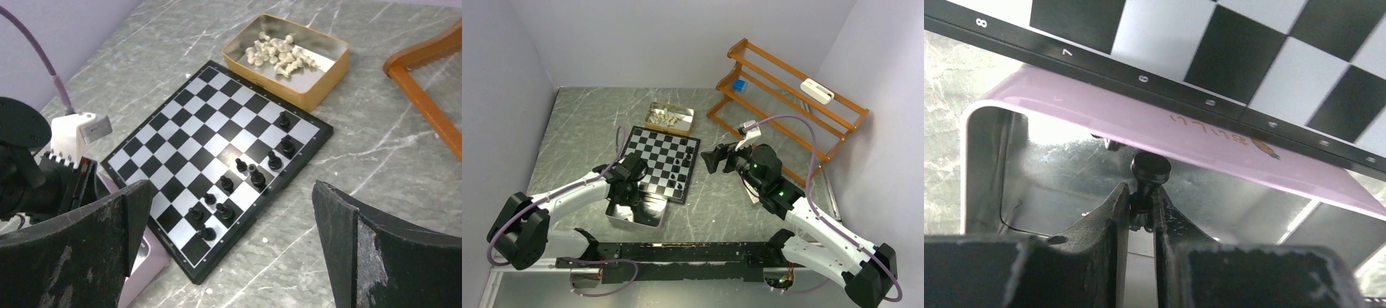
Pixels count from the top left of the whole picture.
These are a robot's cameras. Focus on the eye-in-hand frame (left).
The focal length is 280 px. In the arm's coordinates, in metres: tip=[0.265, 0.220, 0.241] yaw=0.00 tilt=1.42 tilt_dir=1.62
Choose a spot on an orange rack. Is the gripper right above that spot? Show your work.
Orange rack: at (439, 125)
Spot straight below the gripper: (289, 262)
Offset right in the image: about 0.204 m
Offset up in the image: about 0.148 m
Image right, in the arm's axes = (cos(yaw), sin(yaw)) = (cos(0.00), sin(0.00)) = (1.000, 0.000)
Image up, in the arm's axes = (-sin(yaw), cos(yaw)) = (0.000, 1.000)
Move = offset right * image right + offset up * image up = 0.204 * (1.000, 0.000) + 0.148 * (0.000, 1.000) = (0.204, 0.148) m
New position = tip + move = (0.265, 0.220) + (0.204, 0.148) = (0.469, 0.368) m
Distance to move = sqrt(0.204^2 + 0.148^2) = 0.252 m
Lined up (within 0.02 m)? 0.252 >= 0.02, so no
